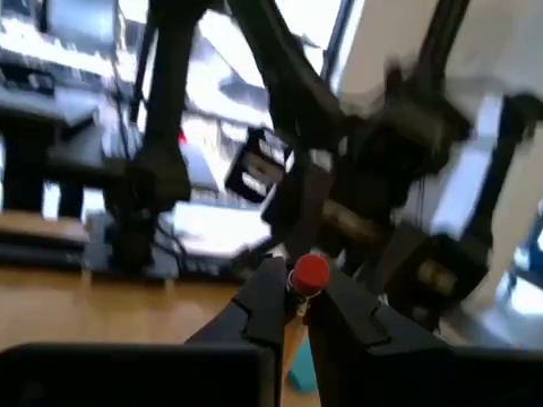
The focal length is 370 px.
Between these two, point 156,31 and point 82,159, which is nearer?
point 156,31

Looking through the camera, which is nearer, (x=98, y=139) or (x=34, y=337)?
(x=34, y=337)

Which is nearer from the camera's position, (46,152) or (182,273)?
(182,273)

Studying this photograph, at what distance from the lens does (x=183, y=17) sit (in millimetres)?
446

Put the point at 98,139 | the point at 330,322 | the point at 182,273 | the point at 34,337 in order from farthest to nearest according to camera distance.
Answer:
1. the point at 98,139
2. the point at 182,273
3. the point at 34,337
4. the point at 330,322

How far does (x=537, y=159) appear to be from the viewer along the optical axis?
2.370 m

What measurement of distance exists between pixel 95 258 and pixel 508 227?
2711mm

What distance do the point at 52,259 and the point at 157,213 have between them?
0.148 m

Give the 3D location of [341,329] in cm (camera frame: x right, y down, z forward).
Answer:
(1.3, 2.3, 6.8)

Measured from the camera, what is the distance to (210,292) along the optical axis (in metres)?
0.527

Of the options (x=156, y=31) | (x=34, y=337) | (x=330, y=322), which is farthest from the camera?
(x=156, y=31)

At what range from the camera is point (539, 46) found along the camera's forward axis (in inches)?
91.97

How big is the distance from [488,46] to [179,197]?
2.734 metres

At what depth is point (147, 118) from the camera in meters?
0.466

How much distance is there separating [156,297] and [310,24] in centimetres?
268.2

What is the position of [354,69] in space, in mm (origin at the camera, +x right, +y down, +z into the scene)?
(571, -925, 2551)

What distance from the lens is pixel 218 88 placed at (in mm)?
2819

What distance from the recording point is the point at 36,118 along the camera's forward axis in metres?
0.683

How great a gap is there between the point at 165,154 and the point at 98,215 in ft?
0.704

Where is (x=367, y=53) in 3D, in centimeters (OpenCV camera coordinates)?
(64.4, -101.4, 250.4)

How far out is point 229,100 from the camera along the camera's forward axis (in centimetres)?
285.4

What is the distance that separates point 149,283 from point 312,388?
0.257 metres

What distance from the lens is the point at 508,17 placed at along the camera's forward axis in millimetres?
2395
